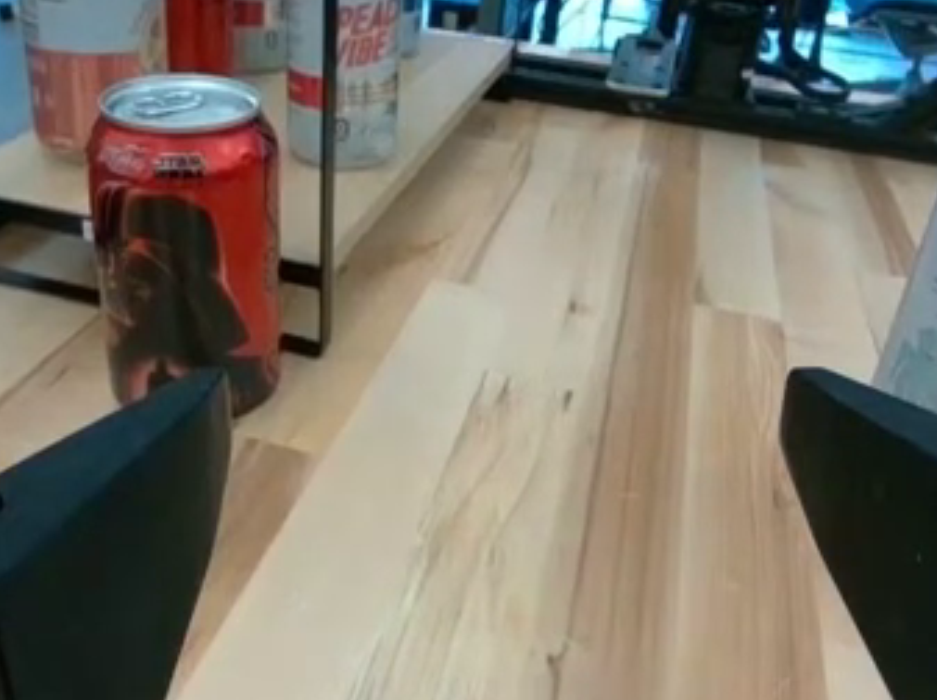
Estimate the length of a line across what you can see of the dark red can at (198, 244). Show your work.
Real size: about 5.9 cm
Opposite edges: (96, 246), (277, 243)
Size in the image = sqrt((277 - 96)^2 + (246 - 243)^2) = 181 px
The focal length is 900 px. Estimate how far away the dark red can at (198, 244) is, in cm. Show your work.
Depth = focal length * real size / size in the image = 900 * 5.9 / 181 = 29.3 cm
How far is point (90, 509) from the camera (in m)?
0.07
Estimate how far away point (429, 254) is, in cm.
47.9
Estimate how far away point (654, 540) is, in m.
0.30
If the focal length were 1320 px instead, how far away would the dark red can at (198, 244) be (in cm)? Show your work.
Depth = focal length * real size / size in the image = 1320 * 5.9 / 181 = 43.0 cm
